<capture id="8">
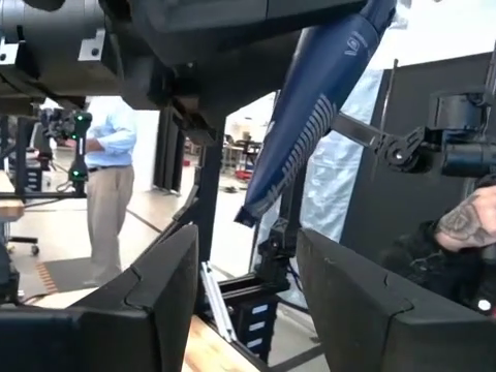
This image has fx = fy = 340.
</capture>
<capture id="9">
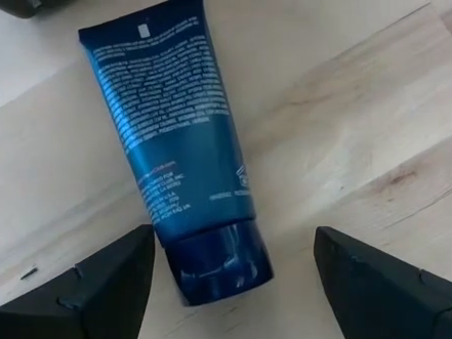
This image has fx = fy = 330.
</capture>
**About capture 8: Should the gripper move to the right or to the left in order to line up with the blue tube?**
right

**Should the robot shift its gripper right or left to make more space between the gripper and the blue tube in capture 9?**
right

